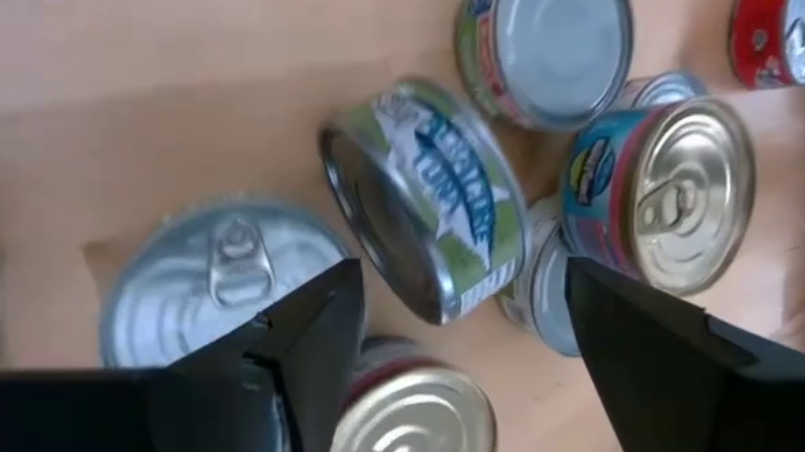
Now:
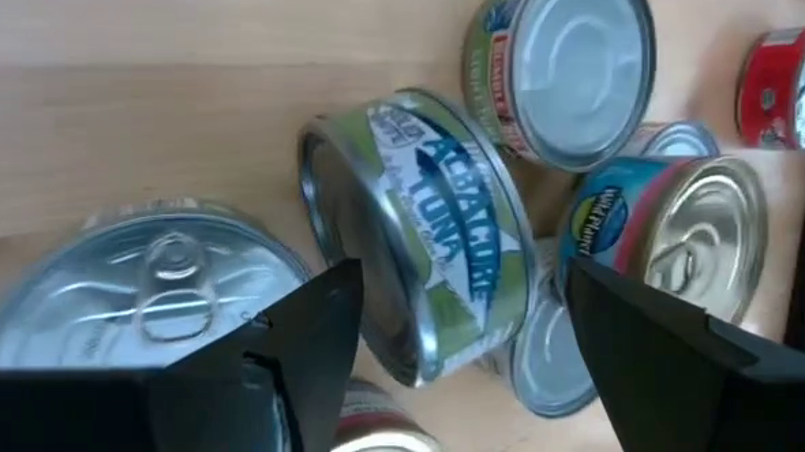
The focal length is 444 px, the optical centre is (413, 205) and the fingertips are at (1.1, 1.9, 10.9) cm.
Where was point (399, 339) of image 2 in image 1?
[424, 286]
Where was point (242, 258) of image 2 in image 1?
[288, 233]
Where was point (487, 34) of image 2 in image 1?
[473, 19]
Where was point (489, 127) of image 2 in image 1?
[485, 100]
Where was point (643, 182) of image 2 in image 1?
[626, 130]
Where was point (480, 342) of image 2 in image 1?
[490, 277]
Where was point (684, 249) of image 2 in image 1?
[672, 185]
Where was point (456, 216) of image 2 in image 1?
[453, 177]
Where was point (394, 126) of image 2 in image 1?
[395, 112]
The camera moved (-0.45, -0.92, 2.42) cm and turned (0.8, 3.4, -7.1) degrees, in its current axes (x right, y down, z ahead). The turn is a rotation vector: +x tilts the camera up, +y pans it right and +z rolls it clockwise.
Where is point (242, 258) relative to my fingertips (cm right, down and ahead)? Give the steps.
Same point in image 1: (288, 233)
Lens distortion: small
With the camera's turn undone = (288, 233) rotated by (-0.8, -3.4, 7.1) degrees = (256, 222)
Shift in y = 222 - 258 = -36 px
Pixels from centre = 222 - 205 = 17 px
Depth = (focal length * move down - pixels from centre * move ahead) / shift = (444 * (-0.92) - 17 * 2.42) / (-36) = (-408.48 - 41.14) / (-36) = -449.62 / (-36) = 12.5 cm
Right of the camera = (x - centre x) * depth / focal length = (242 - 413) * 12.5 / 444 = -4.8 cm
Down from the camera = (y - centre y) * depth / focal length = (258 - 205) * 12.5 / 444 = 1.5 cm
Offset = (right, down, depth) - fingertips = (-4.8, 1.5, 12.5) - (1.1, 1.9, 10.9) = (-5.9, -0.4, 1.6) cm
If I closed now, would that point be between the fingertips? no
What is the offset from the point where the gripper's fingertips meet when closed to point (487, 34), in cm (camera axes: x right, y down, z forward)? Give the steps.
Same point in image 1: (473, 19)
Lens distortion: small
With the camera's turn undone = (473, 19) rotated by (-0.8, -3.4, 7.1) degrees = (468, 35)
Shift in x = 468 - 487 = -19 px
Pixels from centre = 468 - 413 = 55 px
Depth = (focal length * move right - pixels from centre * move ahead) / shift = (444 * (-0.45) - 55 * 2.42) / (-19) = (-199.8 - 133.1) / (-19) = -332.9 / (-19) = 17.5 cm
Right of the camera = (x - centre x) * depth / focal length = (487 - 413) * 17.5 / 444 = 2.9 cm
Down from the camera = (y - centre y) * depth / focal length = (34 - 205) * 17.5 / 444 = -6.7 cm
Offset = (right, down, depth) - fingertips = (2.9, -6.7, 17.5) - (1.1, 1.9, 10.9) = (1.8, -8.6, 6.6) cm
If I closed now, would that point be between the fingertips? no
